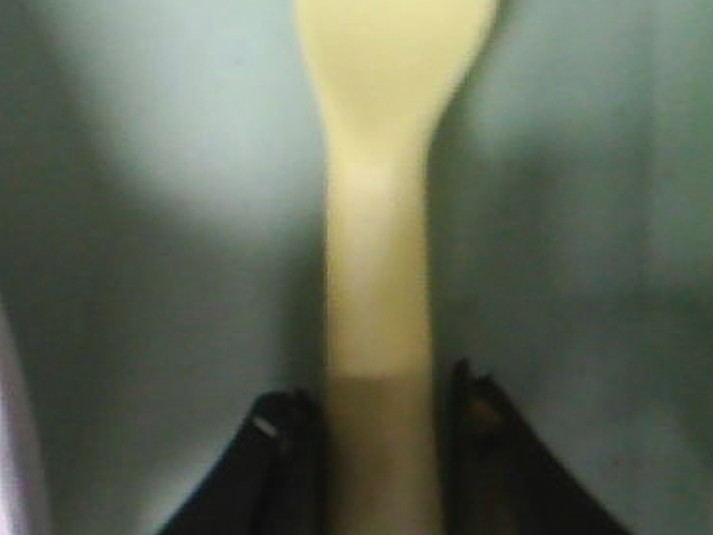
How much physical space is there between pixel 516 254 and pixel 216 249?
39 millimetres

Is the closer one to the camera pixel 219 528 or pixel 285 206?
pixel 219 528

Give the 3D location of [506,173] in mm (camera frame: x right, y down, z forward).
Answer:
(19, -12, 118)

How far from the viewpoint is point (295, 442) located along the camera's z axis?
0.342 ft

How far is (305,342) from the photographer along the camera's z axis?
0.415 ft

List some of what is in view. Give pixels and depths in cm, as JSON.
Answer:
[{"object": "pale yellow plastic fork", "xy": [390, 14], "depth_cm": 10.3}]

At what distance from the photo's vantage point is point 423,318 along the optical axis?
0.109m

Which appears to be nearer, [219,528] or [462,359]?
[219,528]

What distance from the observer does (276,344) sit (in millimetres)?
127

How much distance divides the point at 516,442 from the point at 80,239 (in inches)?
2.47

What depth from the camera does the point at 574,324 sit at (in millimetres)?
122

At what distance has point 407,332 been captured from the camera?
10.9 cm

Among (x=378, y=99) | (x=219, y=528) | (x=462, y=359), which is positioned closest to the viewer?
(x=219, y=528)

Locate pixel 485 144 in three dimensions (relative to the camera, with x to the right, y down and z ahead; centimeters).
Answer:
(1.6, -1.5, 11.7)

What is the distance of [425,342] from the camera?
11.0 centimetres

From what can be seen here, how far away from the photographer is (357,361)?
4.29 inches

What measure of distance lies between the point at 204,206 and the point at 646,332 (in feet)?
0.192

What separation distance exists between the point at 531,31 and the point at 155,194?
51mm
